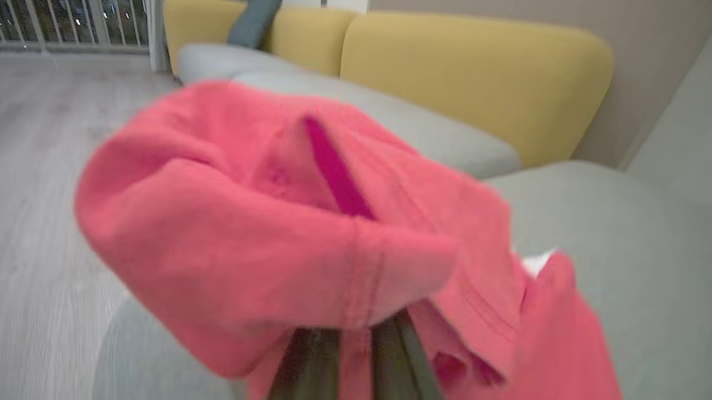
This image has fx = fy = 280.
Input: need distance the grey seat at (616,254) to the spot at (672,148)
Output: 0.63 meters
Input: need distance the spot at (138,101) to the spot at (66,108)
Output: 0.40 meters
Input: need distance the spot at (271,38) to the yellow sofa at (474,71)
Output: 1.77 meters
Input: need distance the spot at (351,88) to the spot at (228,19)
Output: 1.95 meters
